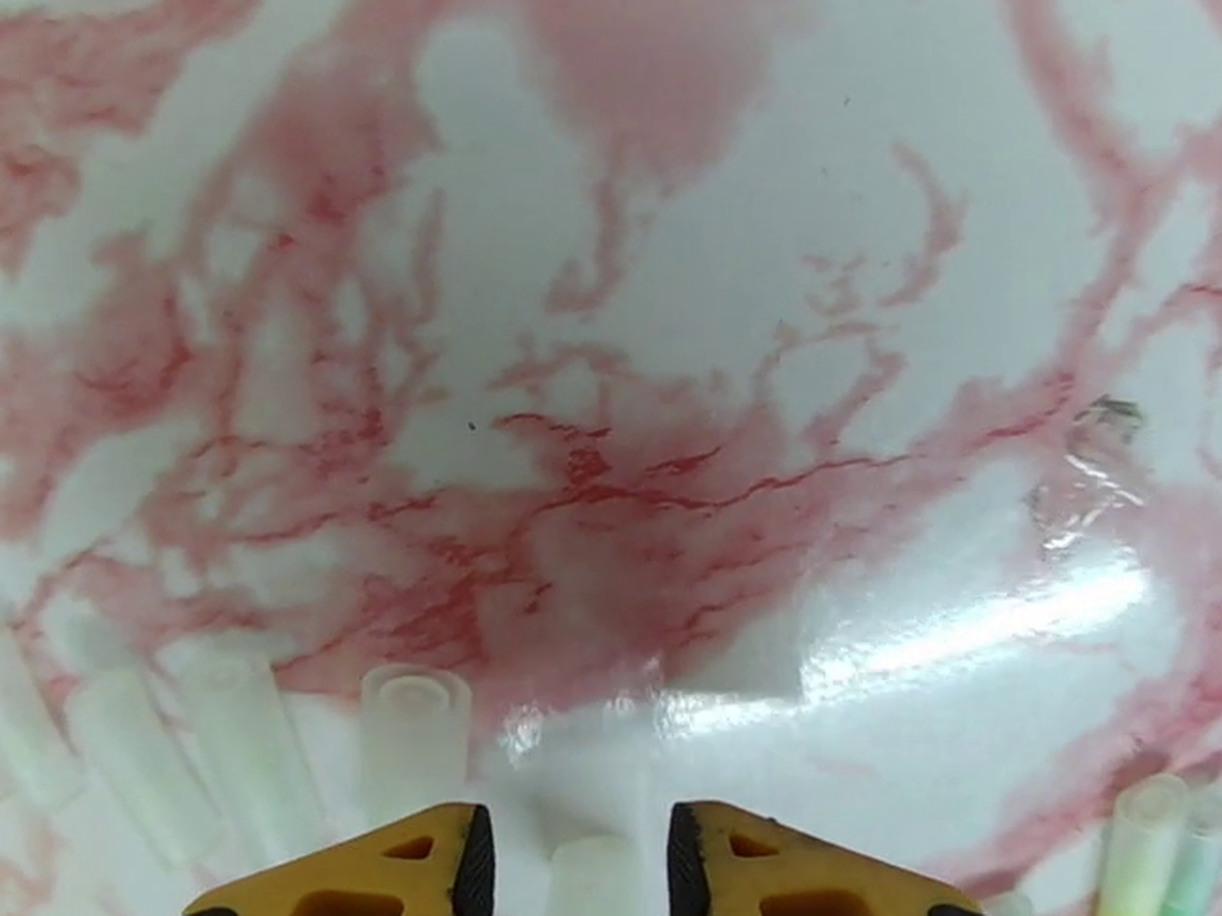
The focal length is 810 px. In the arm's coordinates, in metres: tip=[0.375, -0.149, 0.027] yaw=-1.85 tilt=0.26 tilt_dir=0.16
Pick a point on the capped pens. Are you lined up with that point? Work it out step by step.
Capped pens: at (1151, 867)
Going straight down, the gripper lands at: (611, 741)
Offset right in the picture ≈ 0.104 m
Offset up in the picture ≈ -0.034 m
Picture right, in the arm's axes = (cos(yaw), sin(yaw)) = (cos(-1.85), sin(-1.85)) = (-0.276, -0.961)
Picture up, in the arm's axes = (-sin(yaw), cos(yaw)) = (0.961, -0.276)
Move = offset right · picture right + offset up · picture up = 0.104 · (-0.276, -0.961) + (-0.034) · (0.961, -0.276) = (-0.061, -0.091) m
New position = tip + move = (0.375, -0.149) + (-0.061, -0.091) = (0.314, -0.240) m
Distance to move = √((-0.061)² + (-0.091)²) = 0.110 m
Lined up (within 0.02 m)? 0.110 ≥ 0.02, so no
